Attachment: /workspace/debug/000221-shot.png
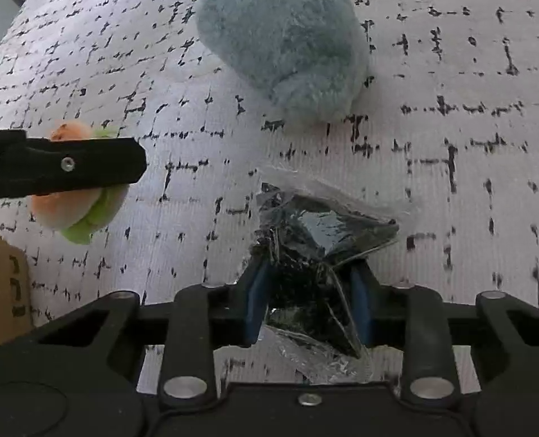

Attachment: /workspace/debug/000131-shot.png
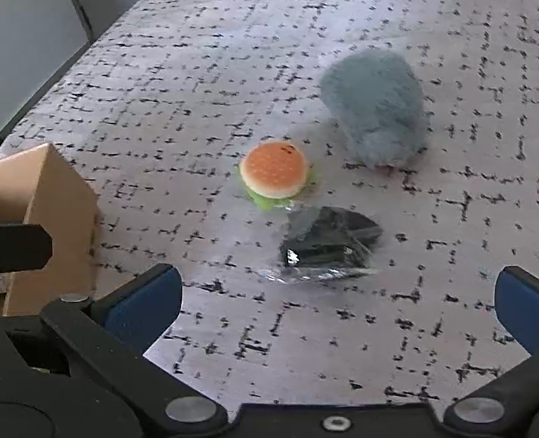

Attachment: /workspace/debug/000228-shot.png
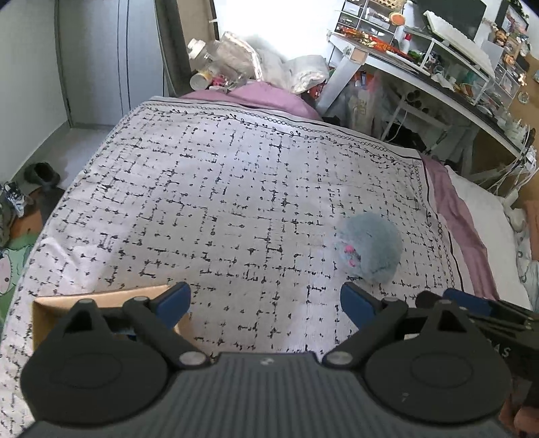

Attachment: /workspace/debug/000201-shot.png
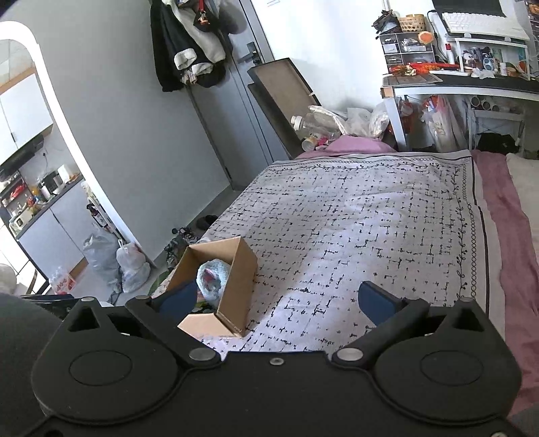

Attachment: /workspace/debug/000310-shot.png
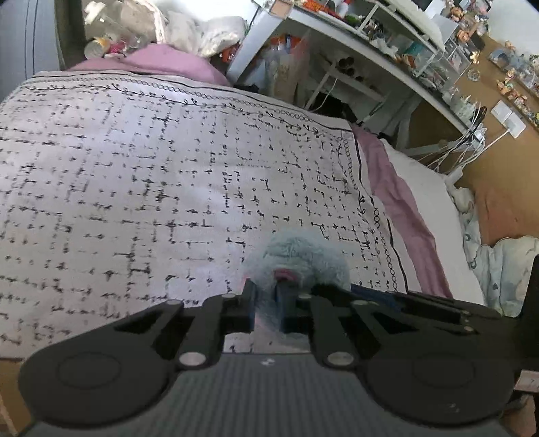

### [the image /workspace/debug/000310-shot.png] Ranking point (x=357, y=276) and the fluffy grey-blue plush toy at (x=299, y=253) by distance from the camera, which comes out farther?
point (x=357, y=276)

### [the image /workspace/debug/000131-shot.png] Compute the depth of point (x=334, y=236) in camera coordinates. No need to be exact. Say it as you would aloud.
twelve inches

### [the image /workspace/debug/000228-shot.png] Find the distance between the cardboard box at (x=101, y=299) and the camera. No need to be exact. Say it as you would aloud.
seven inches

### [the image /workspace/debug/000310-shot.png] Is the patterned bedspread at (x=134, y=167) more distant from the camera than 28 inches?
no

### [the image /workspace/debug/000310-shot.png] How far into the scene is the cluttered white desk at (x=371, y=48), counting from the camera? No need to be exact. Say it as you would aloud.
nineteen inches

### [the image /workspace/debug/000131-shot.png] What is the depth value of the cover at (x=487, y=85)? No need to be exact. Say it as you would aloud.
sixteen inches

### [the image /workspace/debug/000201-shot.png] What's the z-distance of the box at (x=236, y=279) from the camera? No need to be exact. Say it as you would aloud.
eighteen inches

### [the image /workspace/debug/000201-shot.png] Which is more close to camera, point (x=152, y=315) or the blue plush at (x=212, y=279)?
point (x=152, y=315)

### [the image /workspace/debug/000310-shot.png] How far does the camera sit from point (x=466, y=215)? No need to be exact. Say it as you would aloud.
twenty-six inches

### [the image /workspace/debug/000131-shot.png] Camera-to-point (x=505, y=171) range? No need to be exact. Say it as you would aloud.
thirteen inches

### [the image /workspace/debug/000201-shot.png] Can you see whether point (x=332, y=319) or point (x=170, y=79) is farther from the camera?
point (x=170, y=79)

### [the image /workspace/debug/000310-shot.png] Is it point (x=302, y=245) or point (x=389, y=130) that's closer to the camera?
point (x=302, y=245)

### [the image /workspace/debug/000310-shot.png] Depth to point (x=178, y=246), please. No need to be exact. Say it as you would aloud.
ten inches

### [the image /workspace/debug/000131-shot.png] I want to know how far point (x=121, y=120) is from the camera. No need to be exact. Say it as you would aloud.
twenty-two inches

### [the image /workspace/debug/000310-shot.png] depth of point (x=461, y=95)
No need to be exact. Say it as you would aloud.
twenty-seven inches

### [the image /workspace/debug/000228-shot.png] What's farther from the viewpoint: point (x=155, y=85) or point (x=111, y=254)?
point (x=155, y=85)

